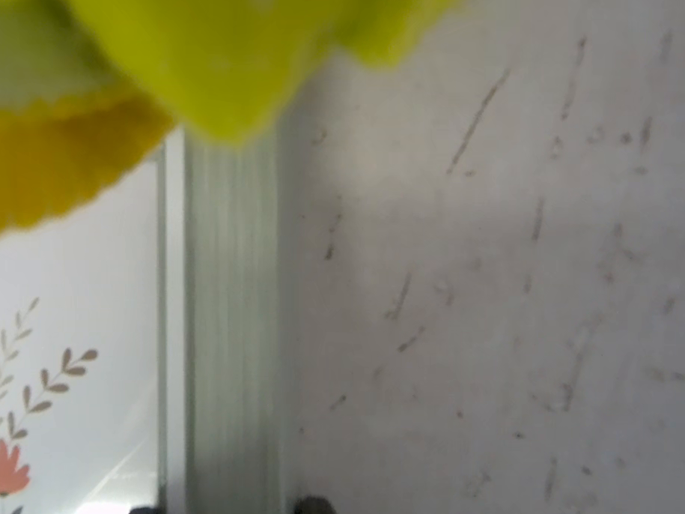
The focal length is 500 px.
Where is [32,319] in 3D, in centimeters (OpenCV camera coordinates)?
(-6.7, 1.3, 9.8)

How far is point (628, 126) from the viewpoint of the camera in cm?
10.1

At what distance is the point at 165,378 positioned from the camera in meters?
0.093

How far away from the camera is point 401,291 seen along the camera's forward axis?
0.101 metres

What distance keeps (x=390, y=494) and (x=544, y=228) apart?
54 mm

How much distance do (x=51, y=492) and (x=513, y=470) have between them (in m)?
0.091

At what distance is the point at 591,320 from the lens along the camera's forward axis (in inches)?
3.96

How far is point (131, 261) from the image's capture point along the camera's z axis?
3.81 inches

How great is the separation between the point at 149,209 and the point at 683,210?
3.71 inches

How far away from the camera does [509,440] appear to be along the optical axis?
0.329 ft

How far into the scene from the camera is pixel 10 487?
96 mm

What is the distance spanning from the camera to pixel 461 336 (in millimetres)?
101

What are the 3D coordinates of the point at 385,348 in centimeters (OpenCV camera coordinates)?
(0.7, 1.6, 10.1)

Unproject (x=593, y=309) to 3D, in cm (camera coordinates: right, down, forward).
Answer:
(4.2, 0.8, 10.0)

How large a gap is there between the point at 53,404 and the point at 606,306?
0.107 meters

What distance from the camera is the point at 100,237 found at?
0.097m
